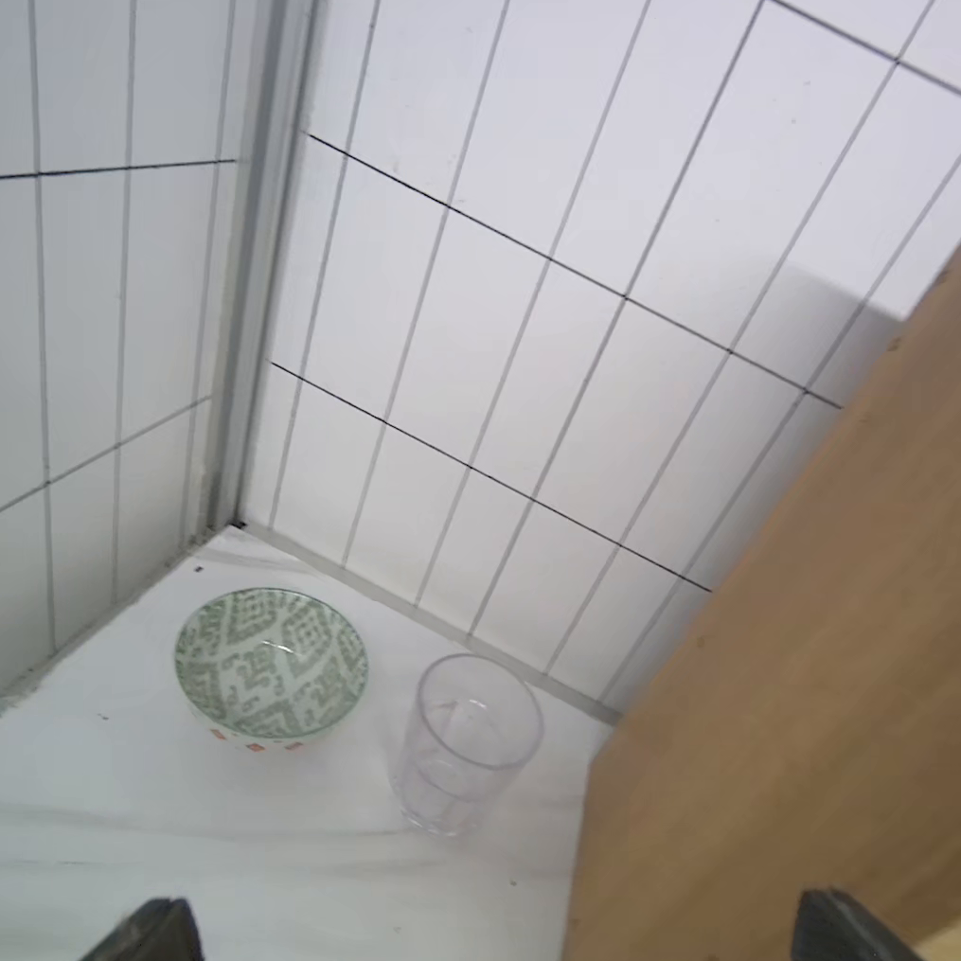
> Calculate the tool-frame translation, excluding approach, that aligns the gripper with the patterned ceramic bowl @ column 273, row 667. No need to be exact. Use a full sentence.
The in-plane displacement from the gripper axis to the patterned ceramic bowl @ column 273, row 667 amounts to 6 inches to the left and 7 inches down.
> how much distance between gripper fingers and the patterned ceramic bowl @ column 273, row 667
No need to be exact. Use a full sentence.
The straight-line distance between the gripper tips and the patterned ceramic bowl @ column 273, row 667 is 15 inches.
